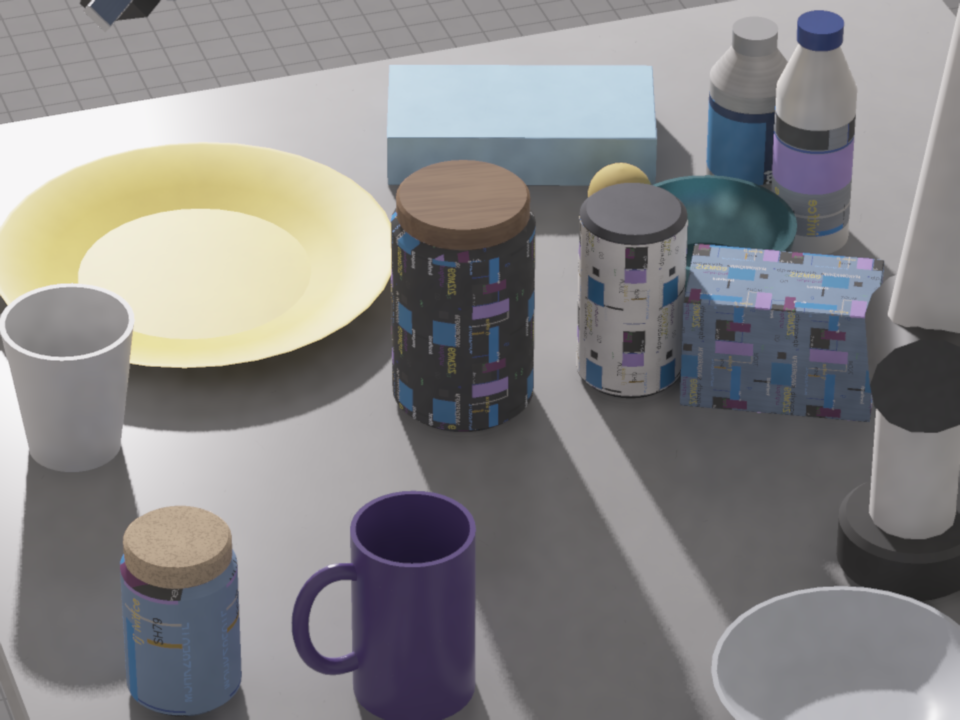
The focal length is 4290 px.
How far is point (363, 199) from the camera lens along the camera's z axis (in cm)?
281.4

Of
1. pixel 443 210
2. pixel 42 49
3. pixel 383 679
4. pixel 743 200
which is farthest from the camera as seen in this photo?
pixel 42 49

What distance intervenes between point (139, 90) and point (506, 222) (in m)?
1.77

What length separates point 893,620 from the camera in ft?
8.05

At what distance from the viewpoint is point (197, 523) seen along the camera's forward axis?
2384 mm

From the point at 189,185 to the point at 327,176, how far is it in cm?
9.2

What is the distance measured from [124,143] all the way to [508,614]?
22.49 inches

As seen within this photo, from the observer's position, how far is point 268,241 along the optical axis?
2.80 metres

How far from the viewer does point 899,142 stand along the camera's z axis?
2.91m

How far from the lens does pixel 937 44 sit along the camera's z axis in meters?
3.02

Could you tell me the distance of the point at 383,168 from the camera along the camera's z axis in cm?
288.2

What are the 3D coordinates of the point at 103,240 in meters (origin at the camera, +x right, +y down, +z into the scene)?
(-0.246, -0.078, 2.802)

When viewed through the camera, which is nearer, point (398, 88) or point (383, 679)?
point (383, 679)

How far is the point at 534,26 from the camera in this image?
14.388ft

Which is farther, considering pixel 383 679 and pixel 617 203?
pixel 617 203

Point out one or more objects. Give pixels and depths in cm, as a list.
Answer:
- bottle [816, 134]: 274.3 cm
- mug [404, 607]: 236.2 cm

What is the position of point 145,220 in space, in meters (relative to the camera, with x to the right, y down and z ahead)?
(-0.220, -0.092, 2.822)

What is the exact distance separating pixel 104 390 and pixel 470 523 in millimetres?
299
